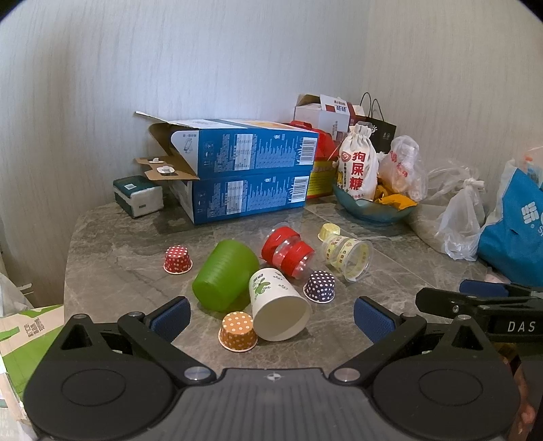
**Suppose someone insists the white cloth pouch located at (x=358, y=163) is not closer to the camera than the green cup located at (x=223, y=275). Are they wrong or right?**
right

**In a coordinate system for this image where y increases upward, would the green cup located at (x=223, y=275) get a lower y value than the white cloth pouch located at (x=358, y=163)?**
yes

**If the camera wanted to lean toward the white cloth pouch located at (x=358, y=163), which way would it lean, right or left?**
right

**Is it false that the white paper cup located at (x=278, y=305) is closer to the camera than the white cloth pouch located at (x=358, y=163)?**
no

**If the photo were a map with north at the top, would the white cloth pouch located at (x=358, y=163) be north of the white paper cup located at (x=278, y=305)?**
yes

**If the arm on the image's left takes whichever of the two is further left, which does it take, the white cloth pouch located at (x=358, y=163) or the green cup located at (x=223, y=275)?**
the green cup

